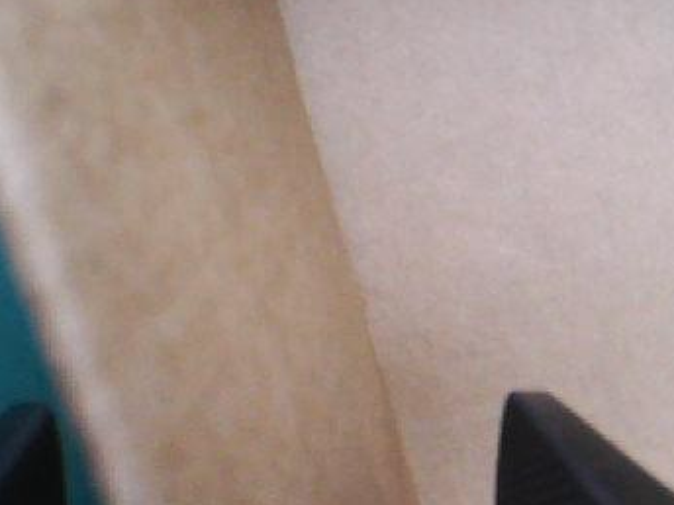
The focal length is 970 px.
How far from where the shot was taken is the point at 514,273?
15.3 cm

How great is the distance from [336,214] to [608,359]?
0.047 m

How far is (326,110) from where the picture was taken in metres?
0.150

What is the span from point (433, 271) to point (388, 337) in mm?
13

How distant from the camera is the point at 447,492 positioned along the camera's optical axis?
0.522 feet

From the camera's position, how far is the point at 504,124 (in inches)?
5.86

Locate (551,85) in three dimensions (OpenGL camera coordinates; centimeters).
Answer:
(3.2, 2.5, -14.8)

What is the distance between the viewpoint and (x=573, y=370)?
154 mm

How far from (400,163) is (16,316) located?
68 mm

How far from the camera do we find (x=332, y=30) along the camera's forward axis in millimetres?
148

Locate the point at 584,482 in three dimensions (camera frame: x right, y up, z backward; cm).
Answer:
(2.3, -2.2, -9.6)

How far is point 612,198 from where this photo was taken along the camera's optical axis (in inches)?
5.90

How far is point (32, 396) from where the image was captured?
0.162 m

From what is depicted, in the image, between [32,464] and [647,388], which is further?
[647,388]

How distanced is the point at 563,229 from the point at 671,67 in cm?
2.8

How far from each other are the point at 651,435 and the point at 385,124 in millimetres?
63

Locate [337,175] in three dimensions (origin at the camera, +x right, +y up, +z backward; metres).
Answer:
(0.000, 0.012, -0.152)

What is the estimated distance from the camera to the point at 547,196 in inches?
5.92

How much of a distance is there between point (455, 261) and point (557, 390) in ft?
0.083
